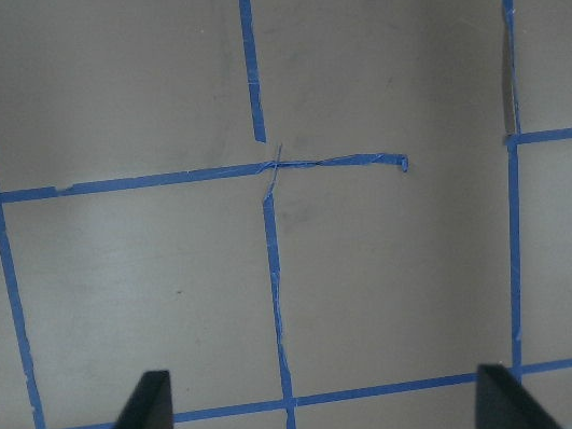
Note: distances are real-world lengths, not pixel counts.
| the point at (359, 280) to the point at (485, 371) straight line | 13.6 in |
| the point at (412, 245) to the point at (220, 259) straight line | 7.3 in |
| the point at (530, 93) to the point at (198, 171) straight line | 12.5 in |
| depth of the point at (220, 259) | 18.7 in |
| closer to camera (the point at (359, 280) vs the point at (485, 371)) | the point at (485, 371) |
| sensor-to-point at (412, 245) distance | 19.1 in |
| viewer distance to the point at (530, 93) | 18.3 in |
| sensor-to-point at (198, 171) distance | 18.0 in |
